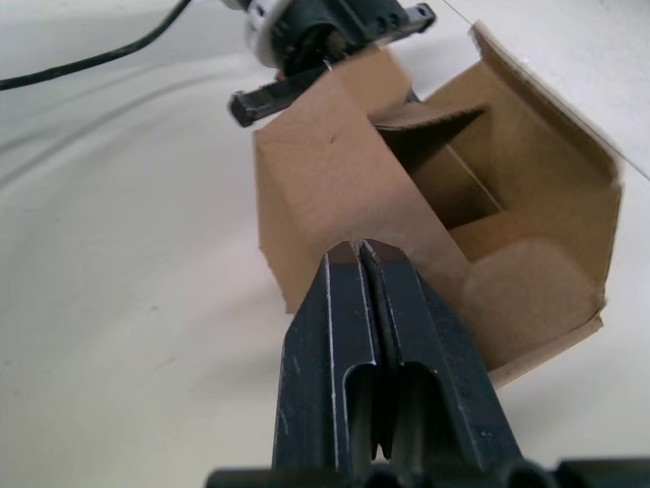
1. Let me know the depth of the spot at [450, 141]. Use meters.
0.149 m from the camera.
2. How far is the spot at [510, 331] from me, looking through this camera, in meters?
Looks like 0.091 m.
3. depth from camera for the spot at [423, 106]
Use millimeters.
About 139 mm.
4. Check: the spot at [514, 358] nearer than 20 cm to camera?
Yes.
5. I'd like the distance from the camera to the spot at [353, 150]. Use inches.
Around 4.6 in.
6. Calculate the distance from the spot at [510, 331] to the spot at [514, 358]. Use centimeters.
The distance is about 0.6 cm.
